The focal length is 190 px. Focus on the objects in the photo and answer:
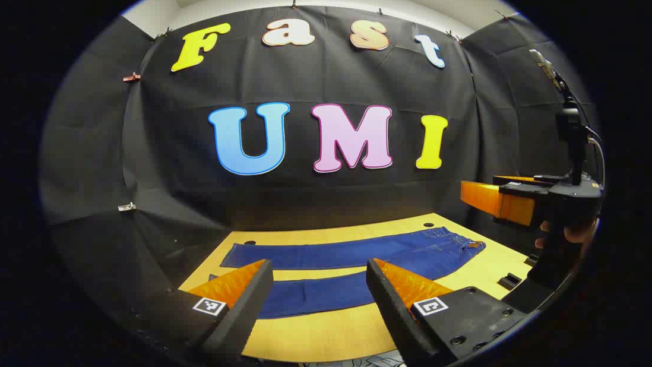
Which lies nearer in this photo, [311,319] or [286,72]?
[311,319]

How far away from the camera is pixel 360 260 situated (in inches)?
23.84

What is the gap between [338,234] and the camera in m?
0.826

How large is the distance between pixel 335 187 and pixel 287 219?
270mm

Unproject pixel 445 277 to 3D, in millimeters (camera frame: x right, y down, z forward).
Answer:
(357, 324, 424)

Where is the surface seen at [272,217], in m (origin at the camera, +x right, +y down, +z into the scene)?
(-0.241, 0.176, 0.832)

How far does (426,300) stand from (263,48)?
933 mm

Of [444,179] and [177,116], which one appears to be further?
[444,179]

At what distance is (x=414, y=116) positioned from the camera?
74.6 centimetres

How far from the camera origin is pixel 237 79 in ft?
2.006

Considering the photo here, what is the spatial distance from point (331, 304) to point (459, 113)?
1075 millimetres

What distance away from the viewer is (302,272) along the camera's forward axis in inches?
22.12

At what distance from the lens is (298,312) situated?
0.372 meters

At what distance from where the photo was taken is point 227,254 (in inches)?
25.90

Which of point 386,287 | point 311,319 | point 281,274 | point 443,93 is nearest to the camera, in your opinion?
point 386,287

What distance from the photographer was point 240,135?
67.5cm

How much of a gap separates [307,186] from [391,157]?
0.384 metres
